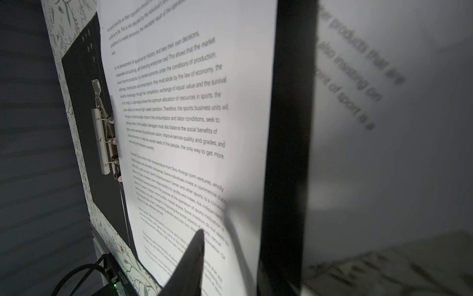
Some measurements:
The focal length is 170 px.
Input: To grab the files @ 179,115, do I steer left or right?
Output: left
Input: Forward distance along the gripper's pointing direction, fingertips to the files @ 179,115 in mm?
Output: 49
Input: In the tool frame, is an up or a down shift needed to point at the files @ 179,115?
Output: up
